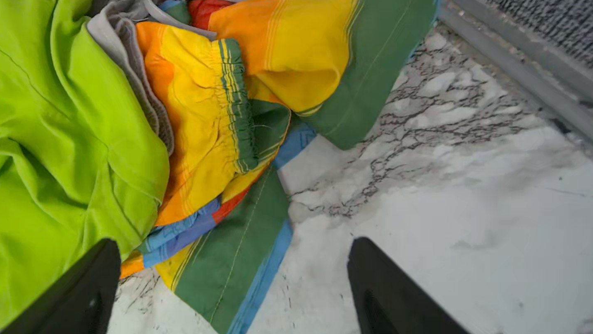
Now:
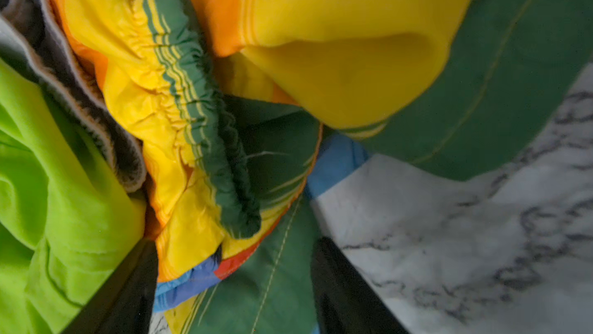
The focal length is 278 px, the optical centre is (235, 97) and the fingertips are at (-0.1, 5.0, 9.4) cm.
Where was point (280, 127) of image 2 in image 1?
[267, 118]
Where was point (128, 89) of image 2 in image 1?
[191, 86]
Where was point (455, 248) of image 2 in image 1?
[346, 182]
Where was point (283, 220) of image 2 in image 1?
[262, 177]
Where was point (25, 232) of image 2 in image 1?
[73, 181]
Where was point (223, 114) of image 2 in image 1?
[248, 102]
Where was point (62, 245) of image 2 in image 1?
[133, 172]
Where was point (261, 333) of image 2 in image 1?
[244, 250]
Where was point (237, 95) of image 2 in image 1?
[251, 98]
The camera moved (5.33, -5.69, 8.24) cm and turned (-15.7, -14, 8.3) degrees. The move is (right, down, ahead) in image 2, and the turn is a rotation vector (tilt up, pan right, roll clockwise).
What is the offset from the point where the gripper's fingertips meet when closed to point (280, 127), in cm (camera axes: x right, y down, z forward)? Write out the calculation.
Match in image 1: (267, 118)
Lens distortion: small
With the camera's turn undone = (267, 118) rotated by (15.7, 14, -8.3) degrees = (338, 29)
Disparity in y = 29 - 127 = -98 px
Pixels from centre = 29 - 97 = -68 px
Depth = (focal length × move down - pixels from centre × move ahead) / disparity = (278 × (-5.69) - (-68) × 8.24) / (-98) = (-1581.82 - (-560.32)) / (-98) = -1021.5 / (-98) = 10.4 cm
Right of the camera = (x - centre x) × depth / focal length = (280 - 235) × 10.4 / 278 = 1.7 cm
Down from the camera = (y - centre y) × depth / focal length = (127 - 97) × 10.4 / 278 = 1.1 cm
Offset = (right, down, depth) - fingertips = (1.7, 1.1, 10.4) - (-0.1, 5.0, 9.4) = (1.8, -3.9, 1.0) cm
Between the fingers? no
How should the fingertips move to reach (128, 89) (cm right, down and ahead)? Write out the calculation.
Match in image 1: (191, 86)
Lens distortion: small
With the camera's turn undone = (191, 86) rotated by (15.7, 14, -8.3) degrees = (252, 9)
Disparity in x = 252 - 128 = 124 px
Pixels from centre = 252 - 235 = 17 px
Depth = (focal length × move right - pixels from centre × move ahead) / disparity = (278 × 5.33 - 17 × 8.24) / 124 = (1481.74 - 140.08) / 124 = 1341.66 / 124 = 10.8 cm
Right of the camera = (x - centre x) × depth / focal length = (128 - 235) × 10.8 / 278 = -4.2 cm
Down from the camera = (y - centre y) × depth / focal length = (89 - 97) × 10.8 / 278 = -0.3 cm
Offset = (right, down, depth) - fingertips = (-4.2, -0.3, 10.8) - (-0.1, 5.0, 9.4) = (-4.1, -5.3, 1.4) cm
Between the fingers? no
